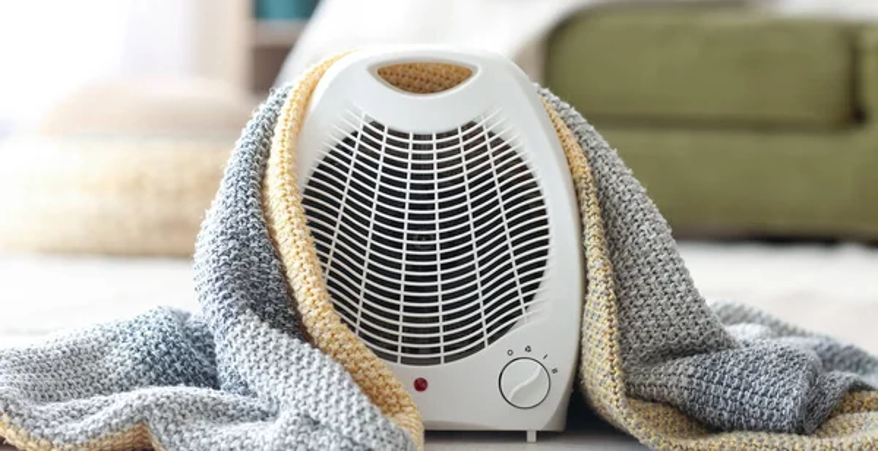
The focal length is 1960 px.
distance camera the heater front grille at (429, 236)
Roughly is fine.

1.3 metres

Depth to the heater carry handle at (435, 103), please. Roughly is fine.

1.3 metres

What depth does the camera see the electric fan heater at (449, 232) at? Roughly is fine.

1.3 metres

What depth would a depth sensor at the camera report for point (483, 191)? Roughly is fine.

1.3 metres

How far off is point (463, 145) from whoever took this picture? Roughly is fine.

1.3 metres

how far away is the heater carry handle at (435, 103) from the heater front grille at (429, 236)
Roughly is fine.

0.1 metres

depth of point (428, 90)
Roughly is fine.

1.3 metres

